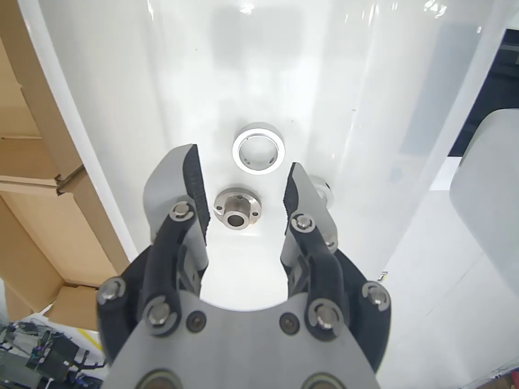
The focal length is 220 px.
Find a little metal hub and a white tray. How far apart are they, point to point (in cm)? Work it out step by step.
Little metal hub: at (236, 210), depth ≈ 23.5 cm
White tray: at (277, 38), depth ≈ 16.6 cm
Gap in the image plane ≈ 14.8 cm
Depth gap = 23.5 − 16.6 = 6.9 cm
Distance = √(gap in the image plane² + depth gap²) = √(14.8² + 6.9²) = 16.3 cm
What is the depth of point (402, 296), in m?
1.457
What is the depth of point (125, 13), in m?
0.165
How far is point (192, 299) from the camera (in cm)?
6.4
